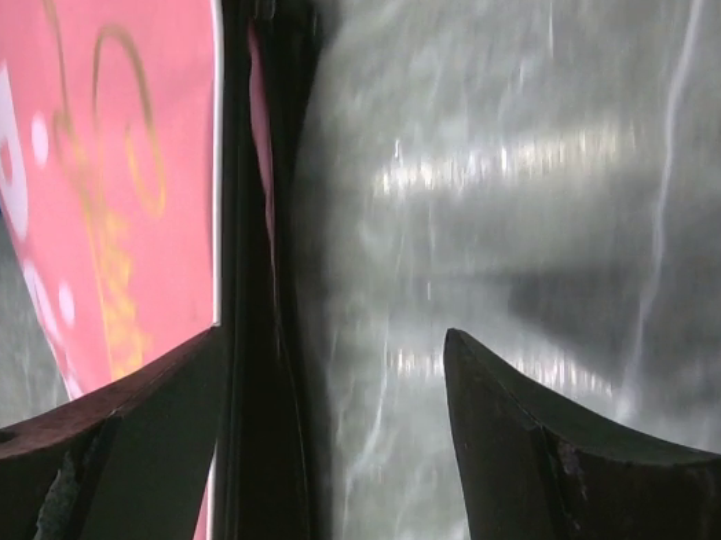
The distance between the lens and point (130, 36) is 18 cm.
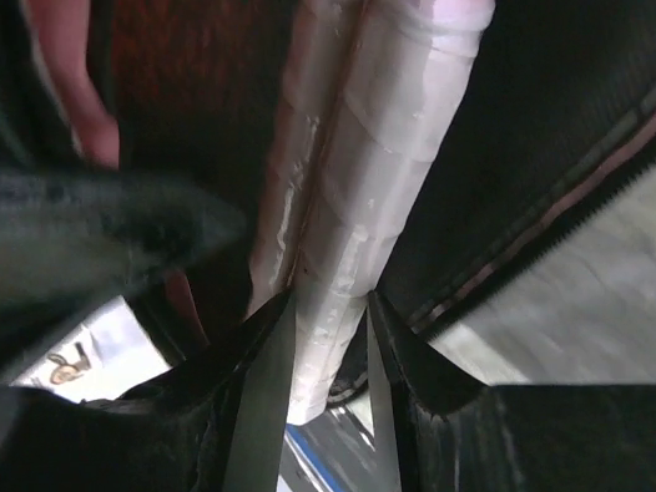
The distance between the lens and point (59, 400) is 4 cm.
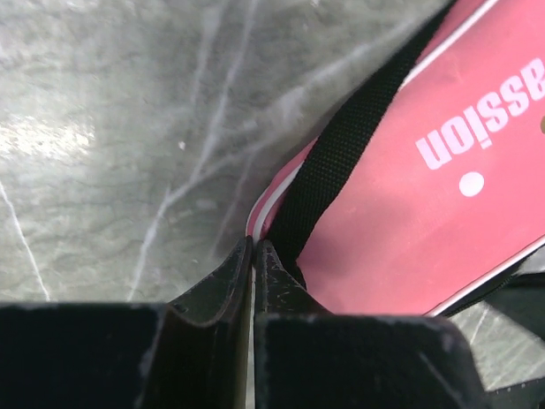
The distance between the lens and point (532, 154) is 15 cm.
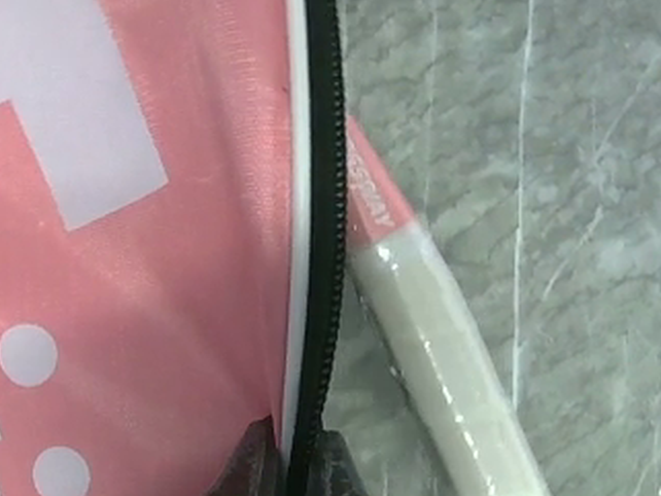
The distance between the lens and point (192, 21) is 16 cm.
